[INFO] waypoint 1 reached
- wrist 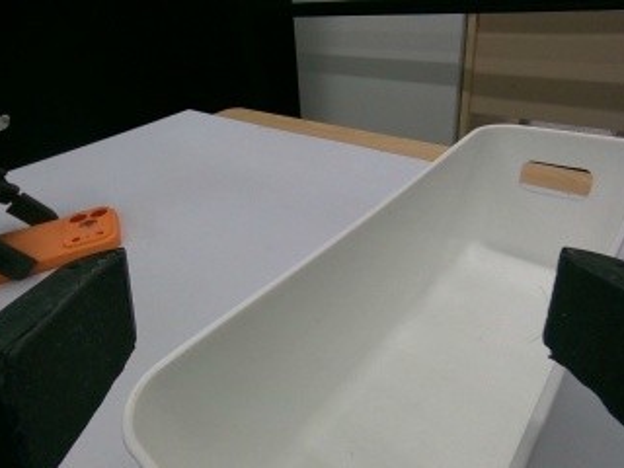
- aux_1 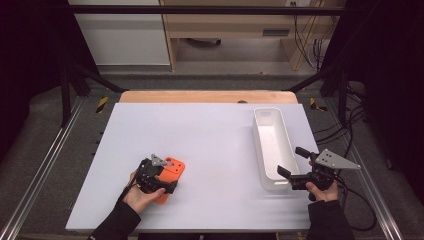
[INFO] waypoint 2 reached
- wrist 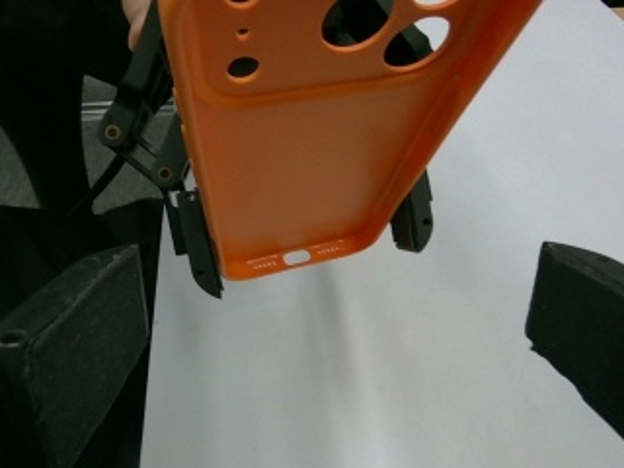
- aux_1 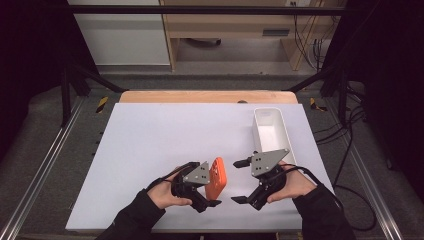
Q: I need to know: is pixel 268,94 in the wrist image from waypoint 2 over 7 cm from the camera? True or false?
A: true
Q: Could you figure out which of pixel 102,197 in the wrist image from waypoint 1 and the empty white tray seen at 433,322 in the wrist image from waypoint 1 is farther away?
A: That would be pixel 102,197 in the wrist image from waypoint 1.
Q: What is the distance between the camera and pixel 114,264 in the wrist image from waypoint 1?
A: Estimated at 8.3 cm.
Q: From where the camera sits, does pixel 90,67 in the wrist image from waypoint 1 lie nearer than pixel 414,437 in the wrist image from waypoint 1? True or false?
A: false
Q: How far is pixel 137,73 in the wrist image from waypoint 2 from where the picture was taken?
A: Depth: 14.3 cm.
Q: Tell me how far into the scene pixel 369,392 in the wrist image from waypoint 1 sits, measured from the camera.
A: It's 22.4 cm away.
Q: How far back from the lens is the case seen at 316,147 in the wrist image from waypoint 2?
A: Maybe 12.6 cm.
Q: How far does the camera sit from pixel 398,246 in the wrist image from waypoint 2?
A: Around 18.1 cm.
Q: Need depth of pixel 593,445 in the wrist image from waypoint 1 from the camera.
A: About 19.3 cm from the camera.
